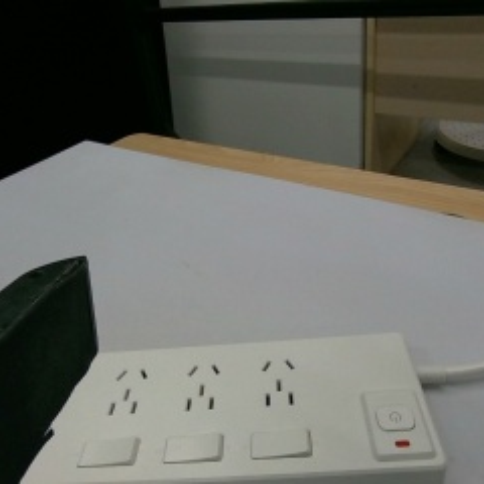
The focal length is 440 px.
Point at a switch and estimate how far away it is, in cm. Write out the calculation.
Position in the image: (279, 444)
Edges: (250, 446), (309, 442)
Size in the image = sqrt((309 - 250)^2 + (446 - 442)^2) = 59 px
Real size: about 2.9 cm
Depth = focal length * real size / size in the image = 440 * 2.9 / 59 = 21.6 cm
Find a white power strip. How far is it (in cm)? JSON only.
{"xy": [301, 410], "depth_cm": 23.0}
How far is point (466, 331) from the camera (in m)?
0.292
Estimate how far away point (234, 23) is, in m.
1.542
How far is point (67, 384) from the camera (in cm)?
8.1
